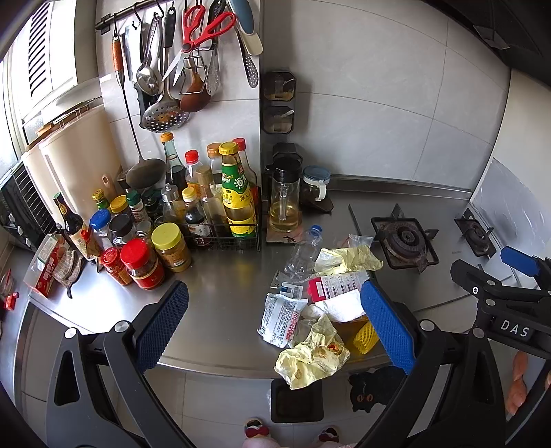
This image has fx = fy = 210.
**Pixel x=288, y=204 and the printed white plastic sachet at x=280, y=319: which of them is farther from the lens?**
Pixel x=288, y=204, it's more distant.

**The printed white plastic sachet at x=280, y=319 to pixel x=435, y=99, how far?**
I get 82.9 cm.

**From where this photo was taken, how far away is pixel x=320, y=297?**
About 38.8 cm.

